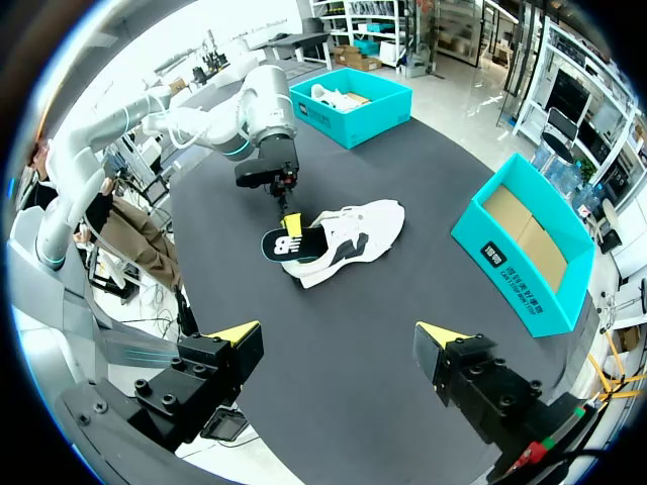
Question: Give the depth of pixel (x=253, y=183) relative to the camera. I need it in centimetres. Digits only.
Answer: 33.8

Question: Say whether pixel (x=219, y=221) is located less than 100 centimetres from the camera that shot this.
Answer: yep

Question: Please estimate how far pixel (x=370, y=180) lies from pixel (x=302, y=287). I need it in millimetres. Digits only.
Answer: 335

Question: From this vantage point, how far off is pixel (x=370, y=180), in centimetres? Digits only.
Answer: 55.9

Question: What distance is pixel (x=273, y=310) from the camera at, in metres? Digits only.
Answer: 0.449

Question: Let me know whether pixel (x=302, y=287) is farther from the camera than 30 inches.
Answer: nope

